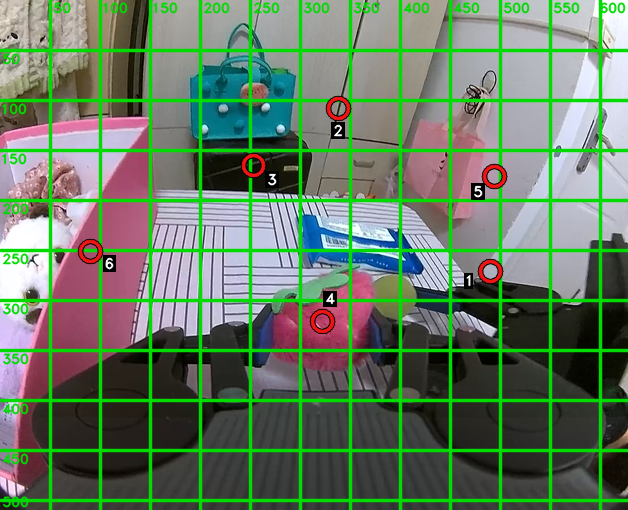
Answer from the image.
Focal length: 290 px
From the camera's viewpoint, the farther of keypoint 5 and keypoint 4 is keypoint 5.
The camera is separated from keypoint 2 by 1014 millimeters.
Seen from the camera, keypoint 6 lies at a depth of 115 millimeters.
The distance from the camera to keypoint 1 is 820 millimeters.
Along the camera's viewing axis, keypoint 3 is 821 millimeters out.
